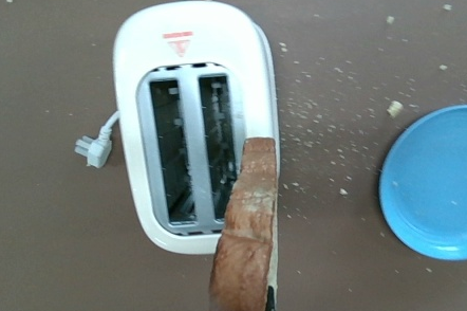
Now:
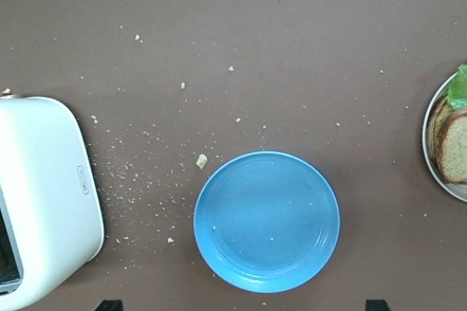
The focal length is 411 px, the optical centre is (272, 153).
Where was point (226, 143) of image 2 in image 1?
[424, 92]
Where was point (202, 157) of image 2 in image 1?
[395, 104]
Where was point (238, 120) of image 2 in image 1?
[443, 67]
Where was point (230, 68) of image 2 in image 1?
[446, 6]
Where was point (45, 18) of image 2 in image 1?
out of view
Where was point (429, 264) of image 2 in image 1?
out of view
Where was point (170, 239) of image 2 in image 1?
[343, 191]
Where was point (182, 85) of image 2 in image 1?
[388, 19]
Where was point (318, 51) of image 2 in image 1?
out of view
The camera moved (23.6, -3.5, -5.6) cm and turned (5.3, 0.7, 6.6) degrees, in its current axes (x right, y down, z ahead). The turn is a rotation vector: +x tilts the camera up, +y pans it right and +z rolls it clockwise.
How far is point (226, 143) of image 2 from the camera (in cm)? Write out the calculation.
In image 1: (424, 92)
Lens distortion: small
With the camera's turn undone = (424, 92) rotated by (-5.3, -0.7, -6.6) degrees = (411, 114)
Shift in x = 411 − 226 = 185 px
Pixels from centre = 411 − 272 = 139 px
Depth = (focal length × move right − pixels from centre × move ahead) / shift = (411 × 23.6 − 139 × (-5.6)) / 185 = (9699.6 − (-778.4)) / 185 = 10478 / 185 = 56.6 cm
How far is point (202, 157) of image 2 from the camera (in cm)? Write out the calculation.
In image 1: (395, 104)
Lens distortion: small
With the camera's turn undone = (395, 104) rotated by (-5.3, -0.7, -6.6) degrees = (384, 129)
Shift in x = 384 − 202 = 182 px
Pixels from centre = 384 − 272 = 112 px
Depth = (focal length × move right − pixels from centre × move ahead) / shift = (411 × 23.6 − 112 × (-5.6)) / 182 = (9699.6 − (-627.2)) / 182 = 10326.8 / 182 = 56.7 cm
